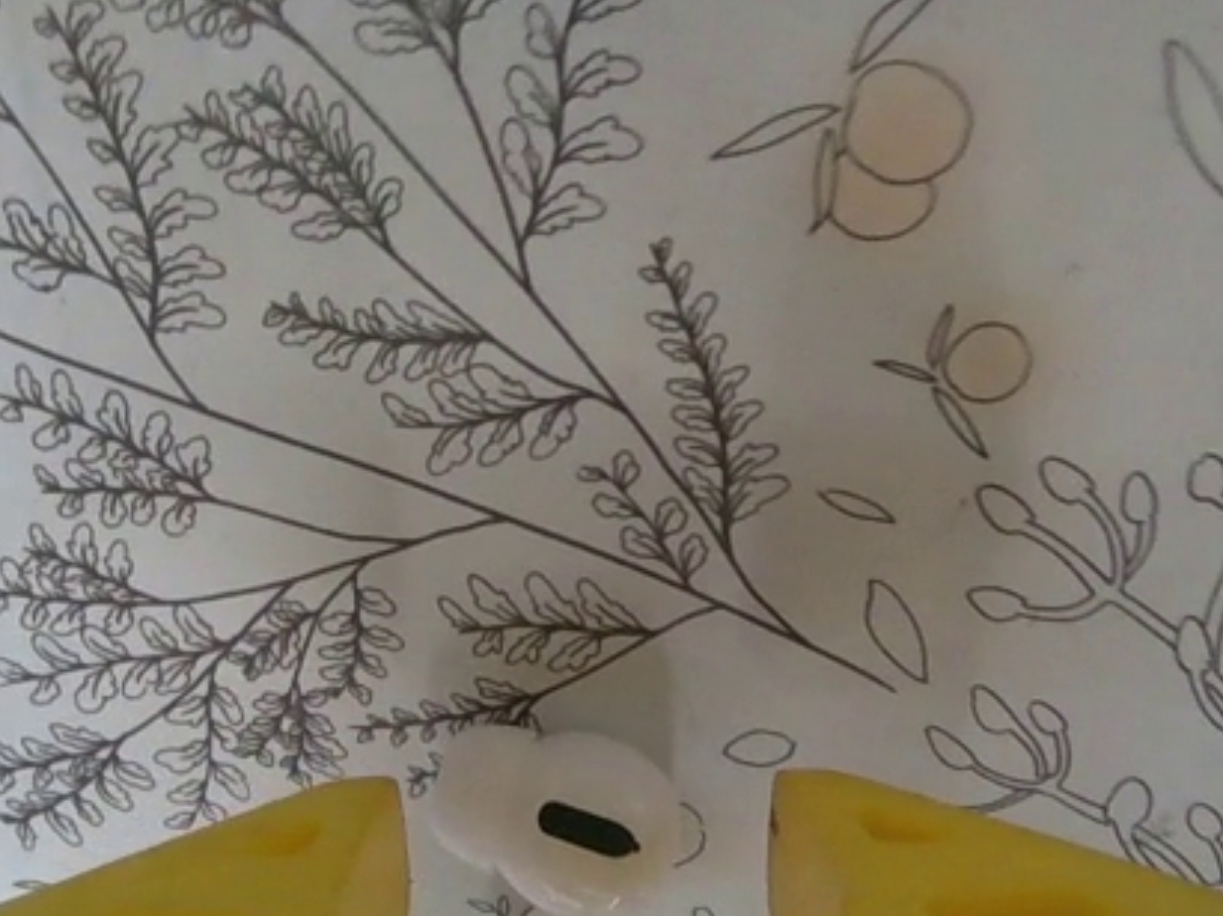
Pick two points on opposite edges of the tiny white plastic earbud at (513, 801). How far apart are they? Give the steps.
Actual size ~ 2.0 cm
Edges: (459, 739), (611, 914)
Size in pixels = sqrt((611 - 459)**2 + (914 - 739)**2) = 232 px
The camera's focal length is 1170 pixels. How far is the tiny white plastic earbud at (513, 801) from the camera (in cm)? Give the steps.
Distance = focal length * actual size / size in pixels = 1170 * 2.0 / 232 = 10.1 cm
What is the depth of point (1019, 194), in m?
0.087
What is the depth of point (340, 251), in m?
0.092
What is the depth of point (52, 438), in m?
0.099
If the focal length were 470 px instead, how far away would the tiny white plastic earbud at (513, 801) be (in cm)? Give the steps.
Distance = focal length * actual size / size in pixels = 470 * 2.0 / 232 = 4.1 cm
